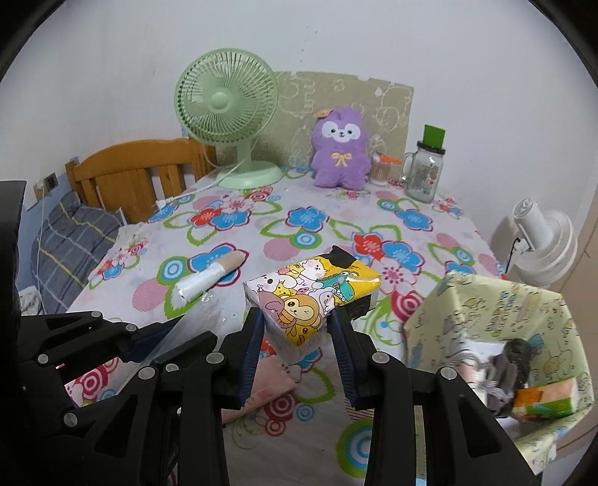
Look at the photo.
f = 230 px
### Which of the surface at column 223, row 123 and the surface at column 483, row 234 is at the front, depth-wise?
The surface at column 223, row 123.

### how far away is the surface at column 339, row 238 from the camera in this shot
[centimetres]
36.2 centimeters.

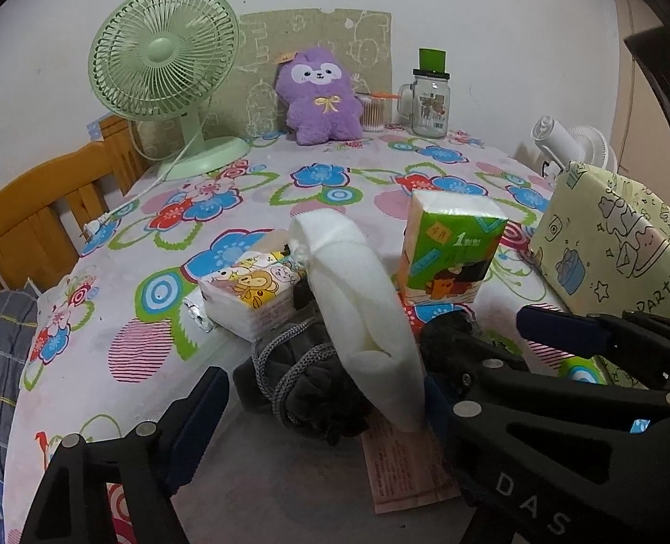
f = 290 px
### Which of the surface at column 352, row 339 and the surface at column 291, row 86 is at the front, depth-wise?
The surface at column 352, row 339.

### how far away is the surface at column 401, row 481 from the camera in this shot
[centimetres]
10.1 centimeters.

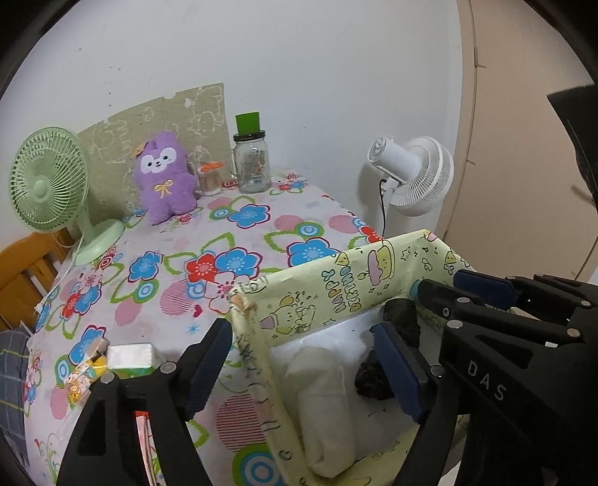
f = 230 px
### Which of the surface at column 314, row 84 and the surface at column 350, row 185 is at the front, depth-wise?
The surface at column 314, row 84.

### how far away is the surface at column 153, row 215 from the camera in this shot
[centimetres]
42.9 centimeters.

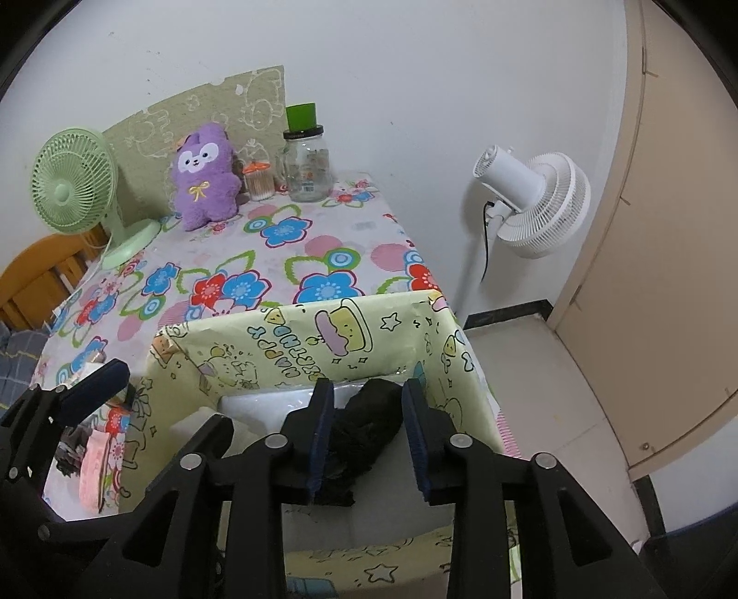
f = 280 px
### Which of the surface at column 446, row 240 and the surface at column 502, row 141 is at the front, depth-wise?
The surface at column 502, row 141.

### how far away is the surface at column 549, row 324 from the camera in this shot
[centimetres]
121.5 centimeters.

